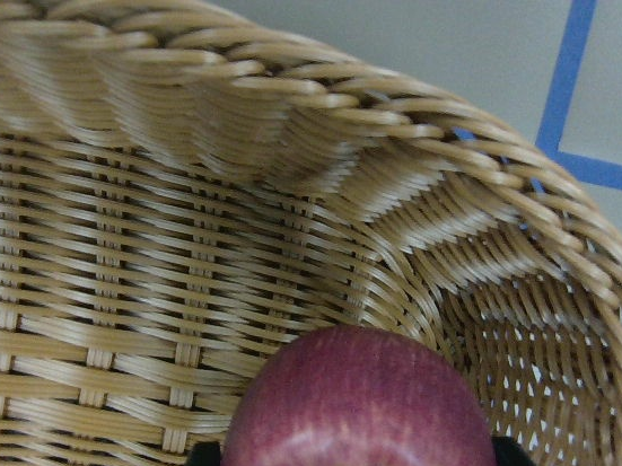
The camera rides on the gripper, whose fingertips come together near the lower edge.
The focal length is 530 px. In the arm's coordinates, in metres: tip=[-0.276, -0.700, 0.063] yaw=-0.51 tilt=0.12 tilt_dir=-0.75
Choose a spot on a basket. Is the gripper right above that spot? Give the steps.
Basket: at (191, 186)
Where the gripper would land: (326, 395)
Error right in the picture ~ -0.049 m
Error up in the picture ~ 0.084 m
Picture right, in the arm's axes = (cos(yaw), sin(yaw)) = (cos(-0.51), sin(-0.51)) = (0.873, -0.488)
Picture up, in the arm's axes = (-sin(yaw), cos(yaw)) = (0.488, 0.873)
Move = error right * picture right + error up * picture up = -0.049 * (0.873, -0.488) + 0.084 * (0.488, 0.873) = (-0.002, 0.097) m
Goal = tip + move = (-0.276, -0.700) + (-0.002, 0.097) = (-0.278, -0.603) m
Distance to move = sqrt((-0.002)**2 + 0.097**2) = 0.097 m
Lined up (within 0.02 m)? 0.097 >= 0.02, so no
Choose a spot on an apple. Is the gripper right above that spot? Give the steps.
Apple: at (359, 439)
Where the gripper would land: (326, 395)
Error right in the picture ~ -0.006 m (measured parallel to the ground, though from here the point appears right of the landing spot)
Error up in the picture ~ 0.027 m (measured parallel to the ground, though from here the point appears below the landing spot)
Picture right, in the arm's axes = (cos(yaw), sin(yaw)) = (cos(-0.51), sin(-0.51)) = (0.873, -0.488)
Picture up, in the arm's axes = (-sin(yaw), cos(yaw)) = (0.488, 0.873)
Move = error right * picture right + error up * picture up = -0.006 * (0.873, -0.488) + 0.027 * (0.488, 0.873) = (0.008, 0.026) m
Goal = tip + move = (-0.276, -0.700) + (0.008, 0.026) = (-0.268, -0.674) m
Distance to move = sqrt(0.008**2 + 0.026**2) = 0.027 m
Lined up (within 0.02 m)? 0.027 >= 0.02, so no
